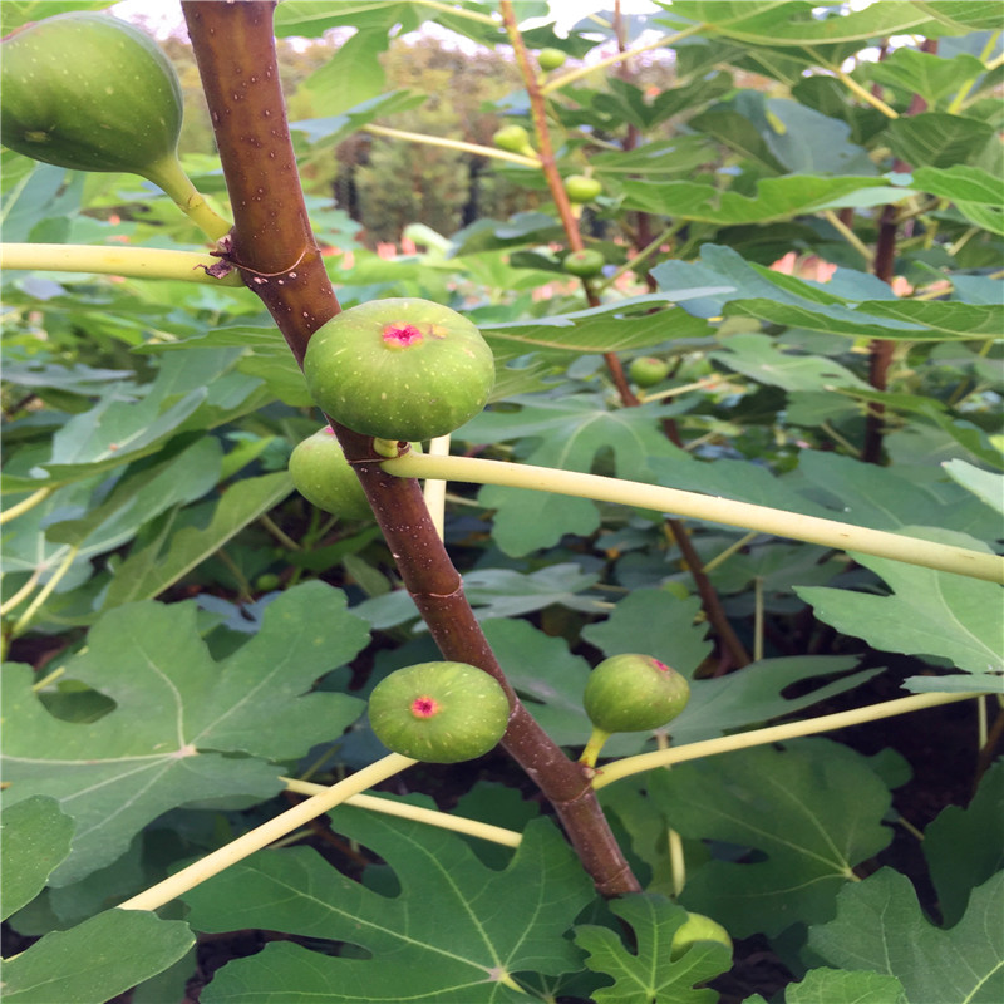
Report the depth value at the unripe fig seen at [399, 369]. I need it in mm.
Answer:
302 mm
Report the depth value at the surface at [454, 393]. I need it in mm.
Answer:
307 mm
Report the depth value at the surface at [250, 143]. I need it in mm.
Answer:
298 mm
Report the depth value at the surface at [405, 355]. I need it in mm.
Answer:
303 mm
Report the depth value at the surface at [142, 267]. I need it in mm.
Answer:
313 mm
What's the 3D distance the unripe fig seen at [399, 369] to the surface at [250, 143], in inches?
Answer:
2.6 in
